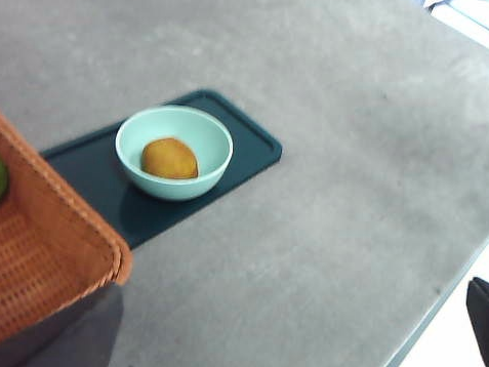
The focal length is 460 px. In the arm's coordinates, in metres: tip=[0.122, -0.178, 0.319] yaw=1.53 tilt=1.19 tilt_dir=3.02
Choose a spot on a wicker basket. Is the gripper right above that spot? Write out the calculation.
Wicker basket: at (37, 252)
Where the gripper would land: below the picture
Gap right in the picture: about -0.191 m
Gap up in the picture: about 0.203 m
Picture right, in the arm's axes = (cos(yaw), sin(yaw)) = (cos(1.53), sin(1.53)) = (0.041, 0.999)
Picture up, in the arm's axes = (-sin(yaw), cos(yaw)) = (-0.999, 0.041)
Move = gap right * picture right + gap up * picture up = -0.191 * (0.041, 0.999) + 0.203 * (-0.999, 0.041) = (-0.211, -0.182) m
Target = tip + move = (0.122, -0.178) + (-0.211, -0.182) = (-0.089, -0.360) m
Length of the move = sqrt((-0.211)^2 + (-0.182)^2) = 0.279 m
Lined up (within 0.02 m)? 0.279 >= 0.02, so no
